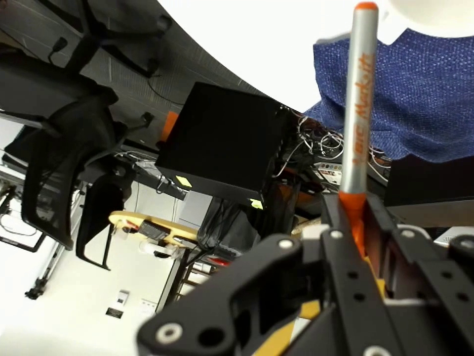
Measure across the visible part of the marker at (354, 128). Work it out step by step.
Actual size ≈ 1.1 cm
Opposite edges: (344, 128), (369, 129)
Apparent size = √((369 − 344)² + (129 − 128)²) = 25 px
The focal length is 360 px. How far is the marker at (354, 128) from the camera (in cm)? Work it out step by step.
Depth = focal length × actual size / apparent size = 360 × 1.1 / 25 = 15.8 cm
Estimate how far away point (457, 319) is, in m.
0.080
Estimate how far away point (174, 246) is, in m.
2.183
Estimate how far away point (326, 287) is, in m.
0.105
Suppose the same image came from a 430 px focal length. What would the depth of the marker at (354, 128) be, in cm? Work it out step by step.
Depth = focal length × actual size / apparent size = 430 × 1.1 / 25 = 18.9 cm
